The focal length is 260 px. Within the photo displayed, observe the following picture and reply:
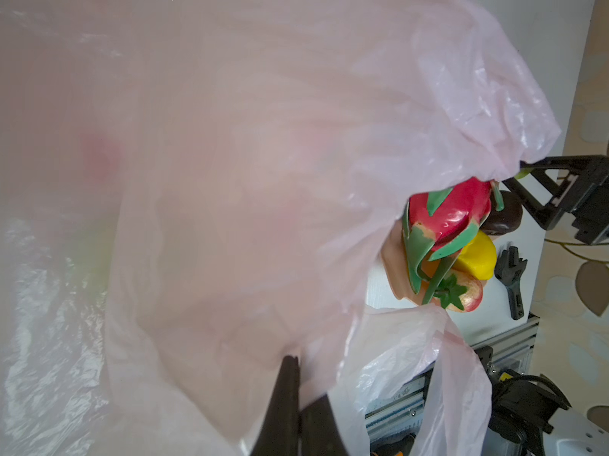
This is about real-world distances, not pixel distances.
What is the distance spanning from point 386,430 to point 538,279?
537mm

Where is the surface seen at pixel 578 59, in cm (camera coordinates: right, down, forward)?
(55.9, -32.3, 53.2)

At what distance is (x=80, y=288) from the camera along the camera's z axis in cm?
21.3

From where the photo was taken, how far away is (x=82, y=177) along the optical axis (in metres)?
0.202

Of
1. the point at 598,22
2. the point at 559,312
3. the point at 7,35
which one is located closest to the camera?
the point at 7,35

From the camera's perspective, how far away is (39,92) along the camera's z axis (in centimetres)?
18.4

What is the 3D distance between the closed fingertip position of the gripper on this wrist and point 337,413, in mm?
23

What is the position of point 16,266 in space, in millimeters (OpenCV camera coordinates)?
(-223, 28, 193)

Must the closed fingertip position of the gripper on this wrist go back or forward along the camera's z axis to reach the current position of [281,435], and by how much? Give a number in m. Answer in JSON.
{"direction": "back", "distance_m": 0.033}

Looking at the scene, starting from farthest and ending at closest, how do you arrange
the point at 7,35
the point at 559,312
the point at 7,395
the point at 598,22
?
the point at 559,312 → the point at 598,22 → the point at 7,395 → the point at 7,35

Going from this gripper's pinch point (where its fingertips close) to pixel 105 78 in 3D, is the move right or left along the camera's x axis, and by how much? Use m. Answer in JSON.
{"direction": "left", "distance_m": 0.154}

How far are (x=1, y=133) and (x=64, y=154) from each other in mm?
35

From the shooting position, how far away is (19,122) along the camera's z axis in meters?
0.181

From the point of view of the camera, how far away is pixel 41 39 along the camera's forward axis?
0.589ft

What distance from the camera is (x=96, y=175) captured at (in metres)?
0.206

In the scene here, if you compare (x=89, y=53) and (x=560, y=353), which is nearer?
(x=89, y=53)

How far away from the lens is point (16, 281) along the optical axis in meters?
0.195

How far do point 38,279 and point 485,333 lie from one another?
0.716 m

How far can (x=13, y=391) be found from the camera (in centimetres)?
20.2

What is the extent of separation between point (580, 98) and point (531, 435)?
639 mm

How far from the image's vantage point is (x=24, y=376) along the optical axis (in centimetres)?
20.4

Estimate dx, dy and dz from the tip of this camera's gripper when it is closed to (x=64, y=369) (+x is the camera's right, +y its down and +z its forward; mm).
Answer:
(-205, 63, 120)

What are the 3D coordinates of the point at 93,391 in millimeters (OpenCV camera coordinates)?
(-188, 137, 223)

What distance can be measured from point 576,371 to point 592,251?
26.9 centimetres

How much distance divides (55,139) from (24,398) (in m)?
0.200

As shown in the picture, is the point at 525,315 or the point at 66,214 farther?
the point at 525,315

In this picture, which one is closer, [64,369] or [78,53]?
[78,53]
